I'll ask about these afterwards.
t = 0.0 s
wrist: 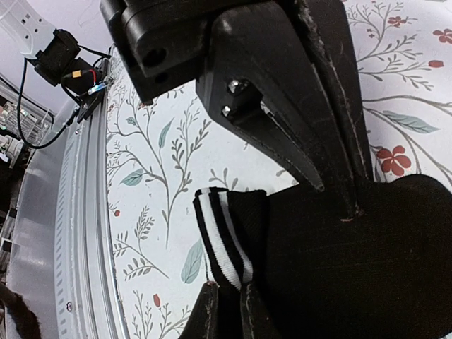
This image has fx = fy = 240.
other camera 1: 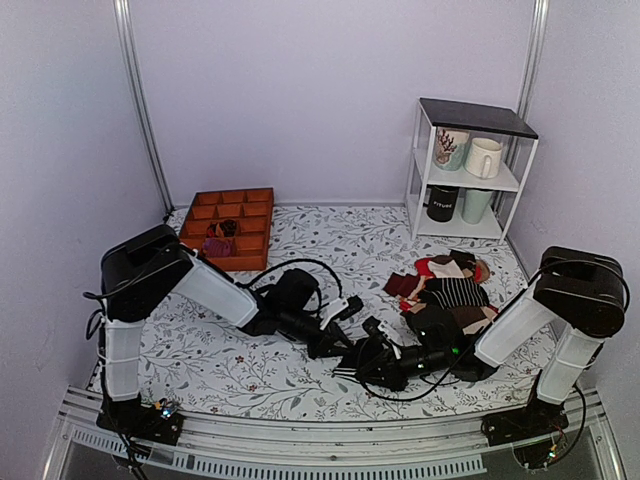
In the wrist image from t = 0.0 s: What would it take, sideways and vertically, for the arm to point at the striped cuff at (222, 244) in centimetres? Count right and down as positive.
(-0.3, -2.1)
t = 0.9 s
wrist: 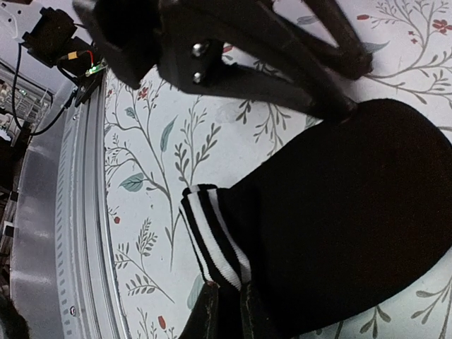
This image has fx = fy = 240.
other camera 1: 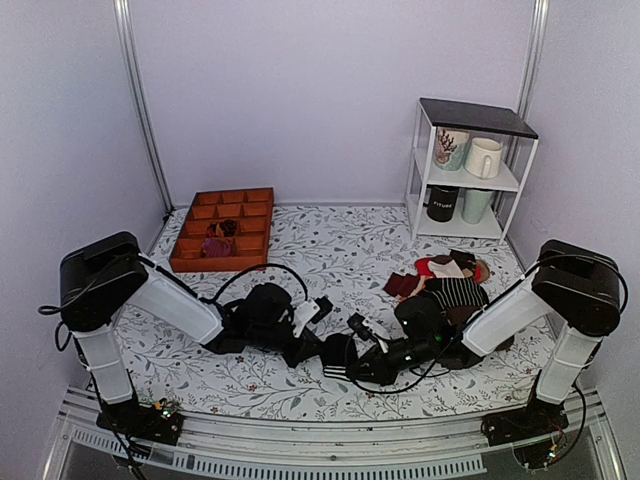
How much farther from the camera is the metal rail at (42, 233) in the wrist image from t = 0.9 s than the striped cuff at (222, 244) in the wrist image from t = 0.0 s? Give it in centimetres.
18.5
